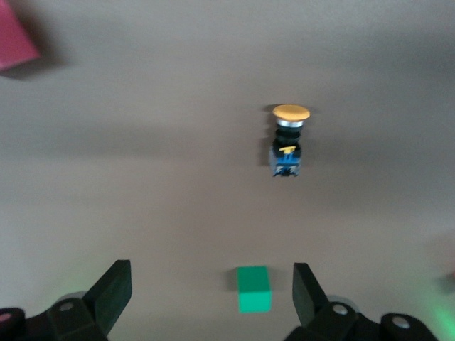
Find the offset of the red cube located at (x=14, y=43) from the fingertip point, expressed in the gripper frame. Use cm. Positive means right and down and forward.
(-18.2, -17.1, 9.5)
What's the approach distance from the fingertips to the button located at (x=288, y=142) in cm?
15.3
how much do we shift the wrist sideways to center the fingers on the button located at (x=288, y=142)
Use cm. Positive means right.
7.6
